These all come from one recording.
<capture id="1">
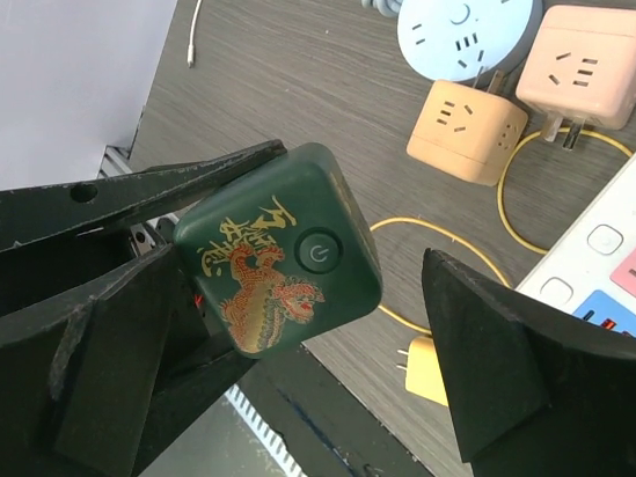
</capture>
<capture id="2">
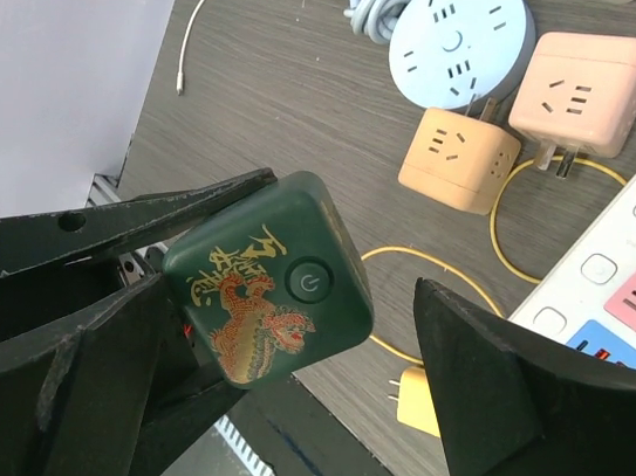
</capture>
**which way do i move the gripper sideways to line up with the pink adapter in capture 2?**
right

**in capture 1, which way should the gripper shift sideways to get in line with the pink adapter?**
right

